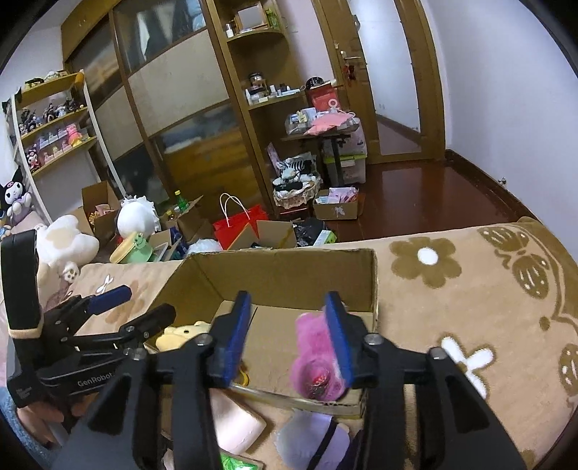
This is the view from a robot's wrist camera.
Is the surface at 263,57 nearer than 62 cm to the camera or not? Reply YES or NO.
NO
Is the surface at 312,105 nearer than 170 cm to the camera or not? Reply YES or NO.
YES
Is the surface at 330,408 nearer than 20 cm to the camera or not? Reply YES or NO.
YES
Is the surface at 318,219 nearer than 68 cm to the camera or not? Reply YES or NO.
NO
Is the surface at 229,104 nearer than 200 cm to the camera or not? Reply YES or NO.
YES
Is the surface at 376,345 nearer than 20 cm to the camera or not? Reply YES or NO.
YES
